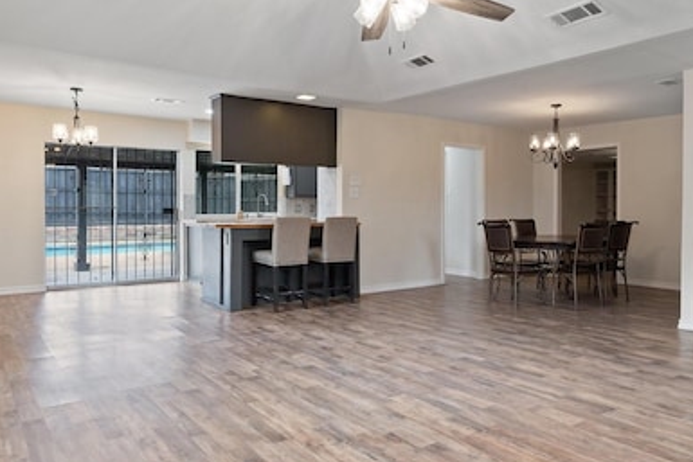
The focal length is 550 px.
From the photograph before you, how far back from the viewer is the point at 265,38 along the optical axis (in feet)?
15.5

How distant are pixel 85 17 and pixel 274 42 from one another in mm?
1468

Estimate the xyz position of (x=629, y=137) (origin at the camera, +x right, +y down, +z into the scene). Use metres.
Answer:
(4.13, -1.37, 7.67)

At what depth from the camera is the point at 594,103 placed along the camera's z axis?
6384mm

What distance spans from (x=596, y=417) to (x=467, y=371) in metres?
0.99

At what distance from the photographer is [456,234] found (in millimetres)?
8966

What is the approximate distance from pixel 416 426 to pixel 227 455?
919 millimetres

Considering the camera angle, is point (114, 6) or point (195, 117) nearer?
point (114, 6)

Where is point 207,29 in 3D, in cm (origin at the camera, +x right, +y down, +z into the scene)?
(-110, -163, 446)

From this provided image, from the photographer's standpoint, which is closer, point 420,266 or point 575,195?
point 420,266

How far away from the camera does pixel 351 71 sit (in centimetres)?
566

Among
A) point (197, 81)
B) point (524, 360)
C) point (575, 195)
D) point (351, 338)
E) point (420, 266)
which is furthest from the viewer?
point (575, 195)

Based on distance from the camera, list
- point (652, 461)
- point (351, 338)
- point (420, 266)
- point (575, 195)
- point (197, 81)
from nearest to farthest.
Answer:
point (652, 461) < point (351, 338) < point (197, 81) < point (420, 266) < point (575, 195)

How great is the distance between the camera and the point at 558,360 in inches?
153

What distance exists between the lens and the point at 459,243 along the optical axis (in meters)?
8.89

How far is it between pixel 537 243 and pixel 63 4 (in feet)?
16.7

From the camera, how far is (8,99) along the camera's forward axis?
6.81 m

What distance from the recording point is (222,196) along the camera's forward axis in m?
8.93

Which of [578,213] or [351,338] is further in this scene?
[578,213]

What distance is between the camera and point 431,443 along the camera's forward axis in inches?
102

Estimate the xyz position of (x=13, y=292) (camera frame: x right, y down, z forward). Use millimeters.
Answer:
(-4080, 740, 7141)

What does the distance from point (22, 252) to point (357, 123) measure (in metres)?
4.48

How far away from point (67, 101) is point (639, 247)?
25.8ft
